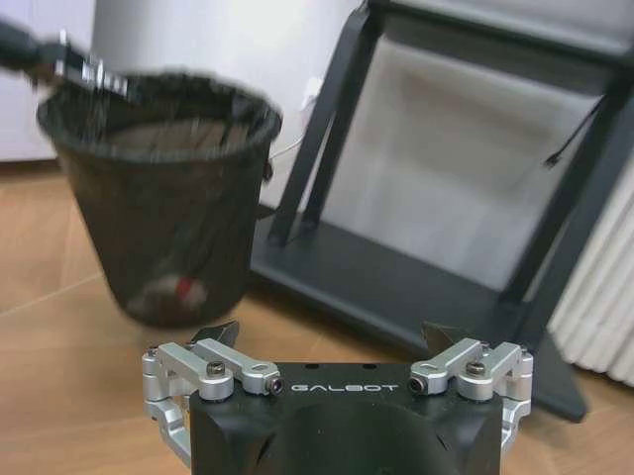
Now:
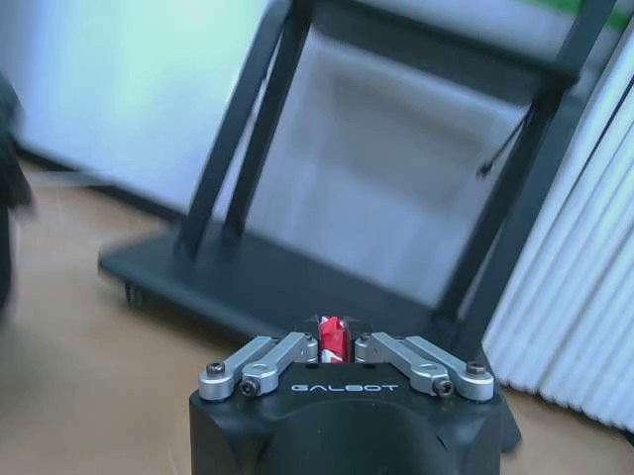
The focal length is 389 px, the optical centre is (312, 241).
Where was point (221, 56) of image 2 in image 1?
[297, 65]
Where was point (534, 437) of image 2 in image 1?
[601, 412]
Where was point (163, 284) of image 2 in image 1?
[264, 267]
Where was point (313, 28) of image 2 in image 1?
[384, 36]
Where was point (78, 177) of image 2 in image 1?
hidden
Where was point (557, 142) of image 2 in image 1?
[626, 131]
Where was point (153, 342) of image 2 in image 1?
[256, 316]
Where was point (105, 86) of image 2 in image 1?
hidden
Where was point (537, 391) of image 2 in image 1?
[606, 370]
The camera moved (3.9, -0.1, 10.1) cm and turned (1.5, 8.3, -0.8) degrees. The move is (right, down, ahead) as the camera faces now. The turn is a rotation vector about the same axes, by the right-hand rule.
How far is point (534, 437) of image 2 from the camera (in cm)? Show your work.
Same point in image 1: (601, 412)
Lens distortion: small
With the camera's turn undone = (601, 412) rotated by (-1.5, -8.3, 0.8) degrees = (522, 412)
Shift in y = 412 - 437 = -25 px
Pixels from centre = 412 - 241 = 171 px
Depth = (focal length * move down - pixels from centre * move ahead) / shift = (389 * (-0.1) - 171 * 10.1) / (-25) = (-38.9 - 1727.1) / (-25) = -1766 / (-25) = 70.6 cm
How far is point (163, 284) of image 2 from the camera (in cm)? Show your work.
Same point in image 1: (264, 267)
Lens distortion: small
With the camera's turn undone = (264, 267) rotated by (-1.5, -8.3, 0.8) degrees = (205, 277)
Shift in x = 205 - 163 = 42 px
Pixels from centre = 205 - 312 = -107 px
Depth = (focal length * move right - pixels from centre * move ahead) / shift = (389 * 3.9 - (-107) * 10.1) / 42 = (1517.1 - (-1080.7)) / 42 = 2597.8 / 42 = 61.9 cm
